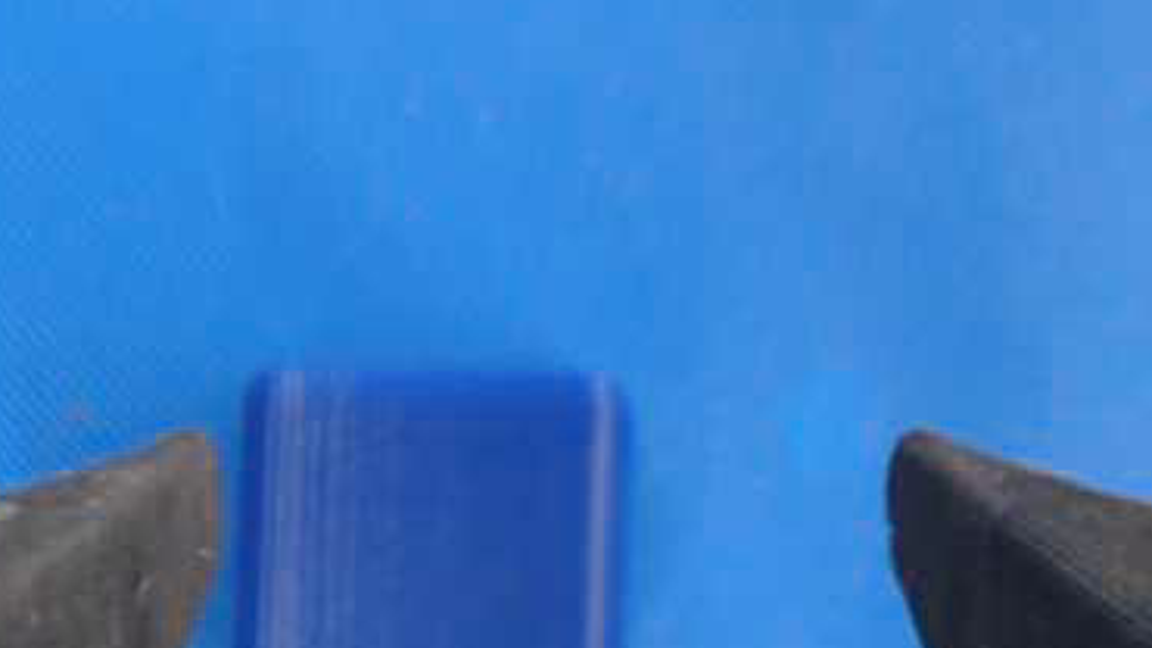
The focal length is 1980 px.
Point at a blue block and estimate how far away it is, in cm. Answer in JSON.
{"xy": [434, 577], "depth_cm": 20.1}
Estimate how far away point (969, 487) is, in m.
0.143
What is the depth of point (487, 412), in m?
0.202
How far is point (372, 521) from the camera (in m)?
0.202
